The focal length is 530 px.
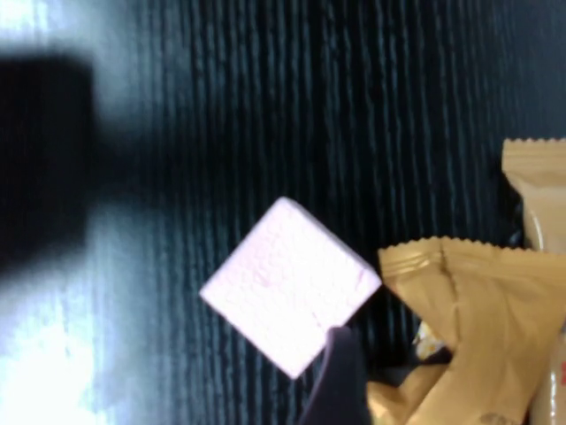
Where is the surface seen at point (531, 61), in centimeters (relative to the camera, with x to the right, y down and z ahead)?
(8.3, -5.4, 17.9)

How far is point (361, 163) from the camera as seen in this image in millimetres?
184

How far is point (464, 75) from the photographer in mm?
181

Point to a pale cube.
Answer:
[287,283]

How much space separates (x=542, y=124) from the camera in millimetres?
177

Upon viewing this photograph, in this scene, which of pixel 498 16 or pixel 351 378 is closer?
pixel 351 378

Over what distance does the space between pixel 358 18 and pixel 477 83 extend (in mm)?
46

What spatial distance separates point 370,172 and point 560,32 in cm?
7.6

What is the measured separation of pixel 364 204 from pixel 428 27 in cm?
6.3

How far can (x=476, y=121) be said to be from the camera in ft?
0.591

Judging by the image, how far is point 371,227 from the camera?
0.183 metres

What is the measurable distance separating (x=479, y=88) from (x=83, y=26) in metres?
0.142

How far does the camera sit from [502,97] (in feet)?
0.588

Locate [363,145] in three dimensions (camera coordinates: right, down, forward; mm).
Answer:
(28, -27, 184)

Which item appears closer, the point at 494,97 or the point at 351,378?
the point at 351,378

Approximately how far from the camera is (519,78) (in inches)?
7.06

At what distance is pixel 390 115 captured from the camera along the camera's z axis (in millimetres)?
183
